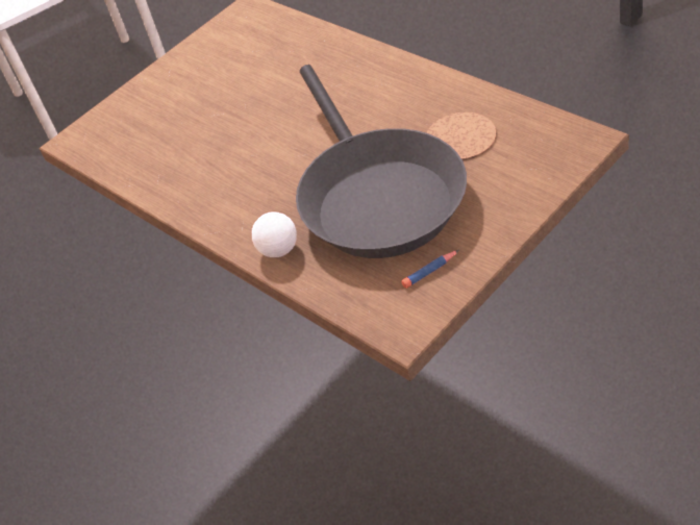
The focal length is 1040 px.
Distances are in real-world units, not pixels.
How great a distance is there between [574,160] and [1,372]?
1566mm

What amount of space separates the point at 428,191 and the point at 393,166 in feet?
0.260

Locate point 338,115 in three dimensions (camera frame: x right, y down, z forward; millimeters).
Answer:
(-18, -220, 1547)

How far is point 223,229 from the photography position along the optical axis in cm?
150.0

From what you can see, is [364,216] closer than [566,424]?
Yes

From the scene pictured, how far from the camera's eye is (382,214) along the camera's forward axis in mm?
1458

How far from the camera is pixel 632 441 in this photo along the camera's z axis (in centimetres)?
204.0

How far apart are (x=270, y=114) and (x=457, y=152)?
330mm

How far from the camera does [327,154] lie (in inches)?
59.42

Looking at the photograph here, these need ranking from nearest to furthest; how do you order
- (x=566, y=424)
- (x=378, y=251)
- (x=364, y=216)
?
1. (x=378, y=251)
2. (x=364, y=216)
3. (x=566, y=424)

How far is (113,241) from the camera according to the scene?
8.845 ft

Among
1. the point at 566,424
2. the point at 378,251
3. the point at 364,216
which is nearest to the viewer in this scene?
the point at 378,251

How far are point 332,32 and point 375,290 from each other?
602 mm

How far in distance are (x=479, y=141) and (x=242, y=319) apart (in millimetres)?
1058

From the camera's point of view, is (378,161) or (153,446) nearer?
(378,161)

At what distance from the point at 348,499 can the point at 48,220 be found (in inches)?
49.04

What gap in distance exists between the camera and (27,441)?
2301mm

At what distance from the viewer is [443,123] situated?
1.566 meters

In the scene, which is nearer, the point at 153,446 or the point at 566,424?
the point at 566,424

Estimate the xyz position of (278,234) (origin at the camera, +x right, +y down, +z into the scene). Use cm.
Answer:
(-9.7, -3.7, 140.0)

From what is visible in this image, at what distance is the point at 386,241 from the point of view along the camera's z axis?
142.2cm

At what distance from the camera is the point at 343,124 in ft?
5.039

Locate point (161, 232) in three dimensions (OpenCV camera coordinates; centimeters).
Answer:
(-48.9, -7.7, 268.4)
